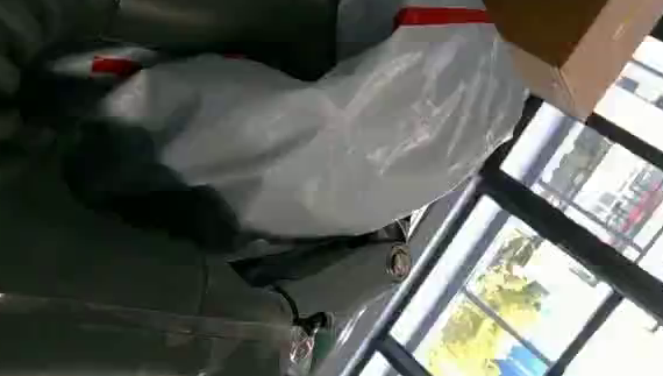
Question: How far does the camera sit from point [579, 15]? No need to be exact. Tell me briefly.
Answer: Estimated at 40 cm.

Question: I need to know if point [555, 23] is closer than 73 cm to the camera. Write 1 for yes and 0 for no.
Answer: 1

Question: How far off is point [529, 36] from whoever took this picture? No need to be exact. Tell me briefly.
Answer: Maybe 42 cm.

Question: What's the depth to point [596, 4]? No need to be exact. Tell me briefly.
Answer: Around 39 cm.

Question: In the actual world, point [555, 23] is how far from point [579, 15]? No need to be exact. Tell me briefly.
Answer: Somewhere around 2 cm.

